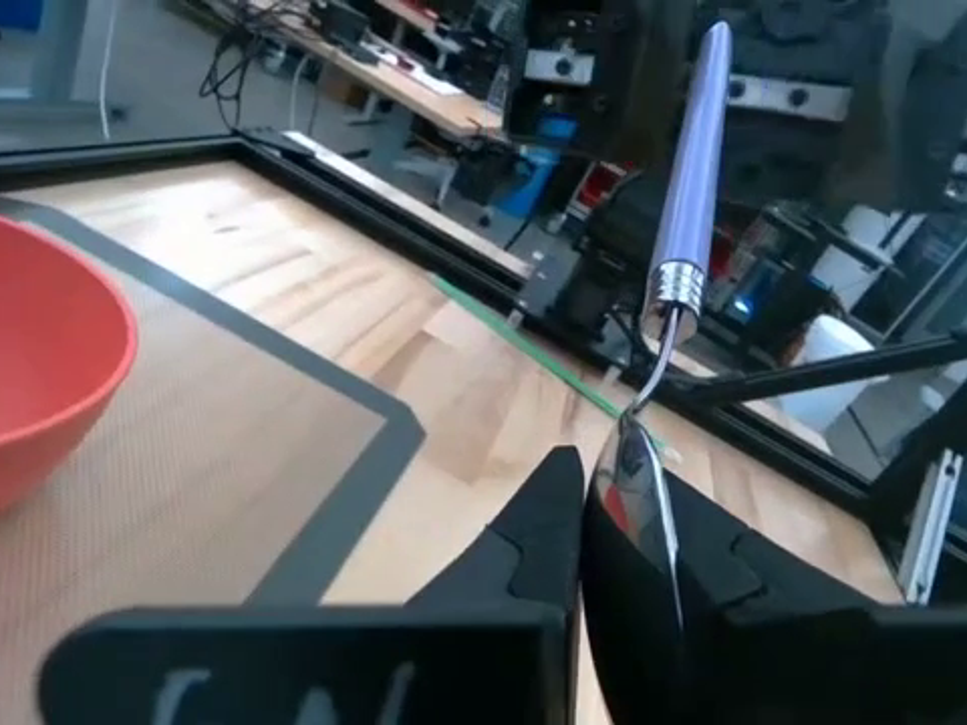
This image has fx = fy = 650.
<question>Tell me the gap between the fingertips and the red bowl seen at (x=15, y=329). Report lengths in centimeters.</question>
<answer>~27.3 cm</answer>
